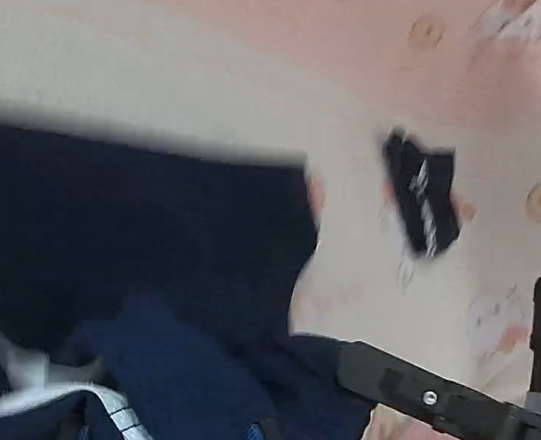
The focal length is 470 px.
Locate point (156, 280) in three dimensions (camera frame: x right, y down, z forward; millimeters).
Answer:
(-52, 27, 208)

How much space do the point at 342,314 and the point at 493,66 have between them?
637mm

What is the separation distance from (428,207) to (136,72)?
1.307 ft

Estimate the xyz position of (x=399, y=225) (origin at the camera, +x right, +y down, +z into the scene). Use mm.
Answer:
(148, 1, 521)

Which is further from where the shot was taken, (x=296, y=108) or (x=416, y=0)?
(x=416, y=0)

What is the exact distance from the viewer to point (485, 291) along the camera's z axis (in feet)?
2.23

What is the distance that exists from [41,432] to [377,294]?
35.3 cm

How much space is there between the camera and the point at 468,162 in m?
0.73

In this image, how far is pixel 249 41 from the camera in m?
0.39

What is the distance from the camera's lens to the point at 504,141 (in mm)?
741

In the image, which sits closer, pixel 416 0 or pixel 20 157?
pixel 20 157

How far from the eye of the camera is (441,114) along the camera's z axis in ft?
2.38

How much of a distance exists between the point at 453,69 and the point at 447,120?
10.2cm

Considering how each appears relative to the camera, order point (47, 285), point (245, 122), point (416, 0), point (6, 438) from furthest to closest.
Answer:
point (416, 0) > point (245, 122) > point (47, 285) > point (6, 438)

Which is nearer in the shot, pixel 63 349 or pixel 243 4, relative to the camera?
pixel 63 349

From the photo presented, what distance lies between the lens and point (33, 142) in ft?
0.59

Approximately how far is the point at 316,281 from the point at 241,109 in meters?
0.14

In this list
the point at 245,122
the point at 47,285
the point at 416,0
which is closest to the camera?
the point at 47,285

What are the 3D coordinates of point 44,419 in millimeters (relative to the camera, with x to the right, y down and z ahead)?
(-69, 61, 122)

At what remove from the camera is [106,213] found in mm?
198

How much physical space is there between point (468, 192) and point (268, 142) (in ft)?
1.58

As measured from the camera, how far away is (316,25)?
1.676ft

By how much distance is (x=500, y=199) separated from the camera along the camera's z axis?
28.31 inches
